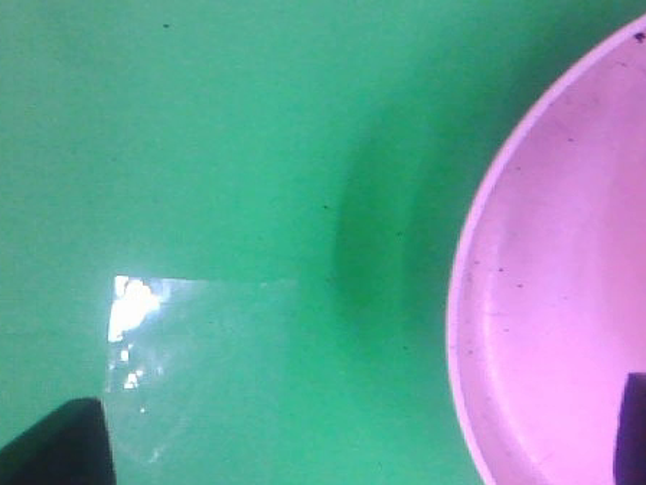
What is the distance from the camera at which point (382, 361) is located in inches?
9.46

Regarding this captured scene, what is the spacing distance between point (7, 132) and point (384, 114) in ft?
0.374

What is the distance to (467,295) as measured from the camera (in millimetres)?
227

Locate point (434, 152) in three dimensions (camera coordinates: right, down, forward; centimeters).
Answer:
(3.6, -2.9, 22.9)

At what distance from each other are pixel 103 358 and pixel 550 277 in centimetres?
14.7

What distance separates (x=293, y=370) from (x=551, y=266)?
0.298ft

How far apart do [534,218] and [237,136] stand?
9.7cm

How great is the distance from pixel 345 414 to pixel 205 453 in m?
0.049

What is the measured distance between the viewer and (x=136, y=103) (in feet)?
0.729

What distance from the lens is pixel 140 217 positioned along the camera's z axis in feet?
0.749

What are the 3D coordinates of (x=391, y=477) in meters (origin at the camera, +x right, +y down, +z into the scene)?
(0.024, 0.081, 0.248)

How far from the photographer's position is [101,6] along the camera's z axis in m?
0.217

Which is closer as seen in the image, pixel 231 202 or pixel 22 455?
pixel 22 455

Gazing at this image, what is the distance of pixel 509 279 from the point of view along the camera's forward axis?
230mm

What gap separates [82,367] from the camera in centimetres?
23.7

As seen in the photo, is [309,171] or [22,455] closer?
[22,455]

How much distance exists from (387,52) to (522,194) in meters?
0.061

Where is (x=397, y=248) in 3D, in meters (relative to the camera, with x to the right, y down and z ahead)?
(0.024, 0.002, 0.233)

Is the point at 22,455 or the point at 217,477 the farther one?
the point at 217,477

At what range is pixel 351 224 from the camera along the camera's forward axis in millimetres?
231

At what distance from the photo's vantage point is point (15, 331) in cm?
23.4
